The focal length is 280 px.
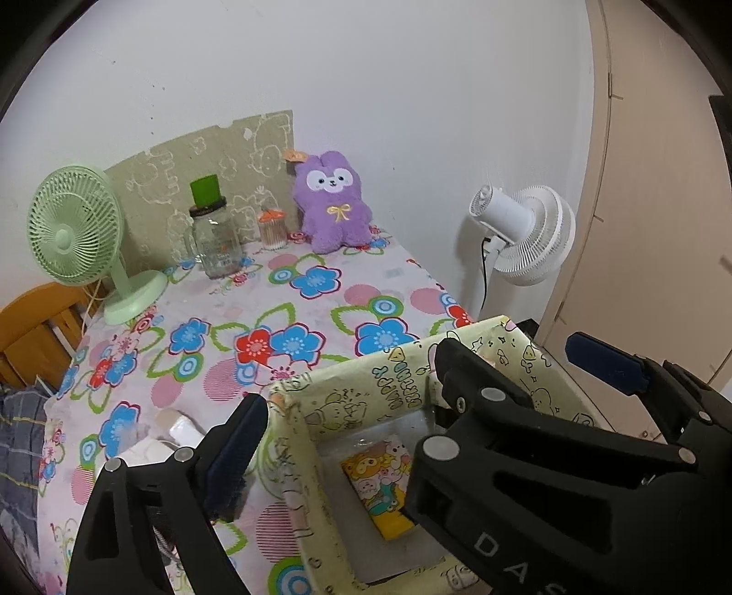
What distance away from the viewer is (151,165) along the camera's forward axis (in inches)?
15.12

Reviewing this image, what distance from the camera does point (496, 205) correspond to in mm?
561

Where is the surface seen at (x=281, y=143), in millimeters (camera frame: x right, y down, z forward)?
(-181, -365, 480)

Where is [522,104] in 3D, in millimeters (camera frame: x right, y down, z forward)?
(455, -640, 557)

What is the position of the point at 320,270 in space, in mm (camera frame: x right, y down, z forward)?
(-82, -84, 468)

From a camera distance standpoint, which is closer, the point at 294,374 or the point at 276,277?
the point at 294,374

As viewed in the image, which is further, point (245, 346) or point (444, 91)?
point (444, 91)

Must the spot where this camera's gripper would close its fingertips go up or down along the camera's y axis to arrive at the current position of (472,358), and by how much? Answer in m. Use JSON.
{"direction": "up", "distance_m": 0.021}

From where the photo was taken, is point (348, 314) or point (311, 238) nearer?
point (348, 314)

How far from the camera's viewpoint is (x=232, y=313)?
1.270 ft

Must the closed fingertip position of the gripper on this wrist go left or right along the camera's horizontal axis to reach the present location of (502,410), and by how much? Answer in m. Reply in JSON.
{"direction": "right", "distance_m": 0.034}

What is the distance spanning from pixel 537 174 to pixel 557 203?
0.325m

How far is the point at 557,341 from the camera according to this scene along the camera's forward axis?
3.715ft

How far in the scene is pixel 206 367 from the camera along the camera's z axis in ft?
1.009

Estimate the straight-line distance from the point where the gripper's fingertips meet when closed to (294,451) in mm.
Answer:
64

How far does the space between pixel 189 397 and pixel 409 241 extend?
2.112ft

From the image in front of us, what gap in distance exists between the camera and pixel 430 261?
810 millimetres

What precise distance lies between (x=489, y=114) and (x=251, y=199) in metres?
0.653

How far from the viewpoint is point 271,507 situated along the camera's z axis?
0.620 ft

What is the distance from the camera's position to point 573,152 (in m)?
0.713

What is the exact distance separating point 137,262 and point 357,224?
52.7 cm

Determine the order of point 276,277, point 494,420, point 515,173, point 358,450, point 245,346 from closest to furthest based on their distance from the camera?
point 494,420, point 358,450, point 245,346, point 276,277, point 515,173

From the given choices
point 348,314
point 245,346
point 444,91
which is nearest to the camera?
point 245,346

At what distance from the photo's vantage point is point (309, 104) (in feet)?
1.457

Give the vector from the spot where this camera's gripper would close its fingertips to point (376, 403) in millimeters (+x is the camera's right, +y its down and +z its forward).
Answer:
(6, 29, 79)

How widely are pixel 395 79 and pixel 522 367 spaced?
0.631m

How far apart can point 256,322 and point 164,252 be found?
0.380 m
